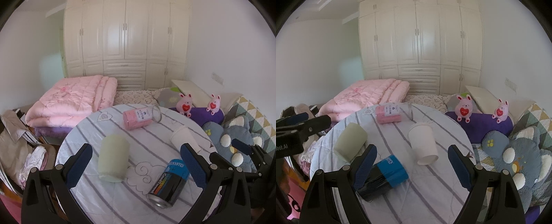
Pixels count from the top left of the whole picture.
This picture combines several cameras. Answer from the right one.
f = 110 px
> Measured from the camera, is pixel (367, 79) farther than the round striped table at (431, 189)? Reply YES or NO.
YES.
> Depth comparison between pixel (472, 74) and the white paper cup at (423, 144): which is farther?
Pixel (472, 74).
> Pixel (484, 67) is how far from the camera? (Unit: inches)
52.2 inches.
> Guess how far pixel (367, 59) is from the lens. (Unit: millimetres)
1797 millimetres.
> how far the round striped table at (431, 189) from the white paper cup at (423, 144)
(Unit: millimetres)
106 millimetres.
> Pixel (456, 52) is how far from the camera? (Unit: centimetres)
145.9 centimetres.
